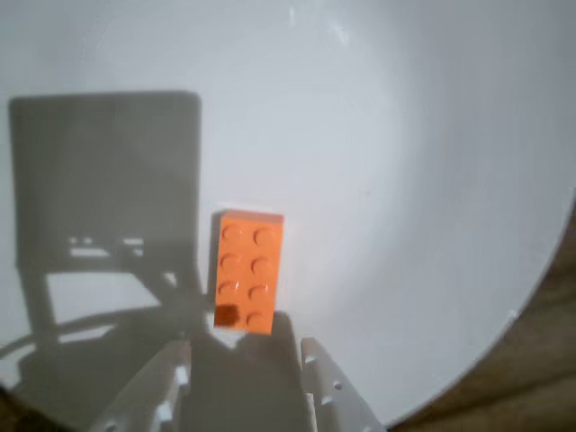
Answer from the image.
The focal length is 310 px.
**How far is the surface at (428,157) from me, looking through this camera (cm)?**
~9.9 cm

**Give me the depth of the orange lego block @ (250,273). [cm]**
~10.2 cm

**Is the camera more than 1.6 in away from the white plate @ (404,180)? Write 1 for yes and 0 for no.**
1

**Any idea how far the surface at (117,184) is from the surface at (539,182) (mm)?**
~134 mm

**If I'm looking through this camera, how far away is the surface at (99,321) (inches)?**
~4.4 in

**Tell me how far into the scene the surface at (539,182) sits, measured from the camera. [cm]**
~8.6 cm

